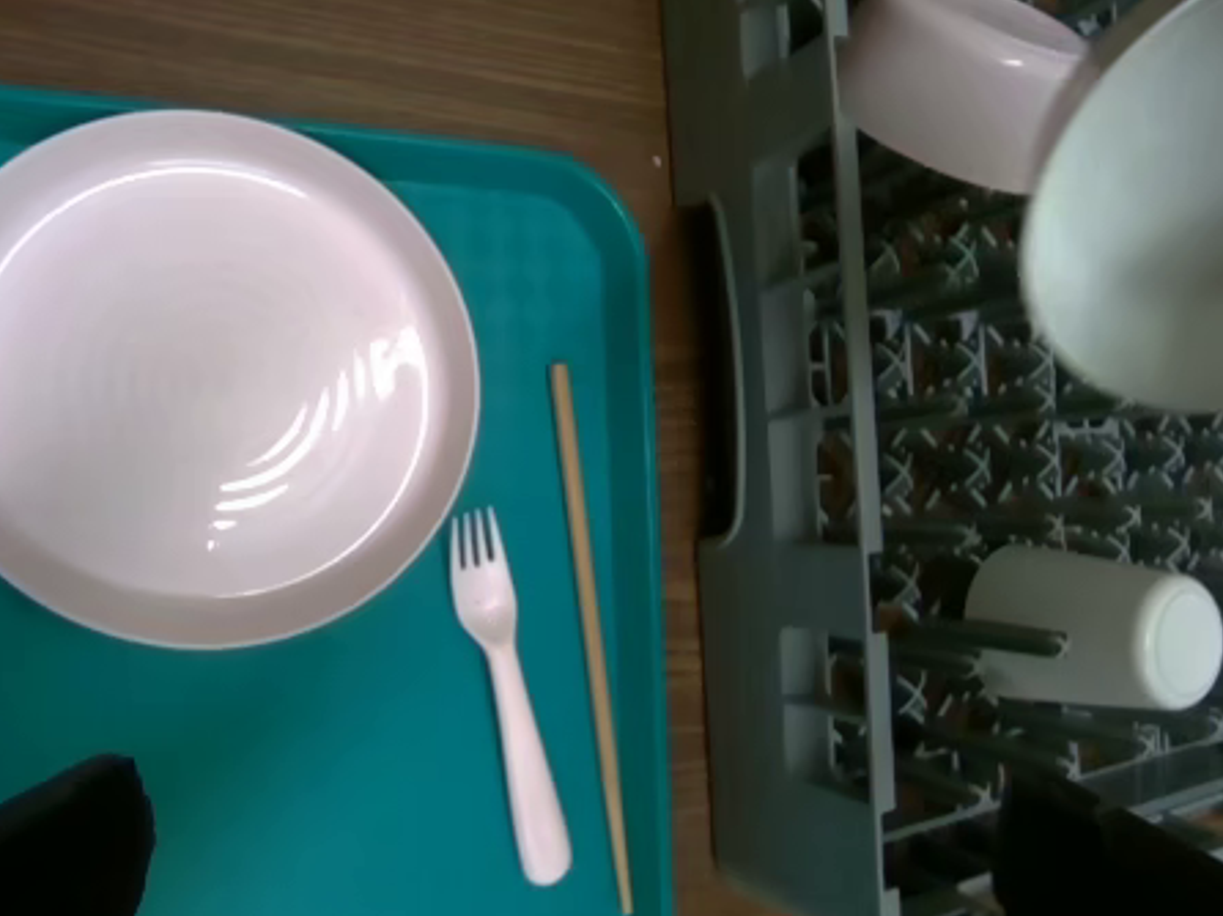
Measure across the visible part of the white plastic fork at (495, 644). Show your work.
Physical span: about 15.6 cm
Opposite edges: (464, 517), (555, 881)
Span in pixels = sqrt((555 - 464)^2 + (881 - 517)^2) = 375 px
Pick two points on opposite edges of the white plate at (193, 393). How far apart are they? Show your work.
Physical span: about 18.3 cm
Opposite edges: (190, 113), (190, 645)
Span in pixels = 645 - 113 = 532 px
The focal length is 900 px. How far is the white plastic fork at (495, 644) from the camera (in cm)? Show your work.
Depth = focal length * physical span / span in pixels = 900 * 15.6 / 375 = 37.4 cm
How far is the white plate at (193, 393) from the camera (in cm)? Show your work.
Depth = focal length * physical span / span in pixels = 900 * 18.3 / 532 = 31.0 cm
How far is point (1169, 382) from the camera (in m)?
0.26
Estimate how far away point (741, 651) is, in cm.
38.5
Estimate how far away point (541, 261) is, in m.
0.38
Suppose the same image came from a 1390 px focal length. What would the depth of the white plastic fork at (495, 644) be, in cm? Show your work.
Depth = focal length * physical span / span in pixels = 1390 * 15.6 / 375 = 57.8 cm
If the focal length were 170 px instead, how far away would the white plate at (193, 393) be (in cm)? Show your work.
Depth = focal length * physical span / span in pixels = 170 * 18.3 / 532 = 5.8 cm
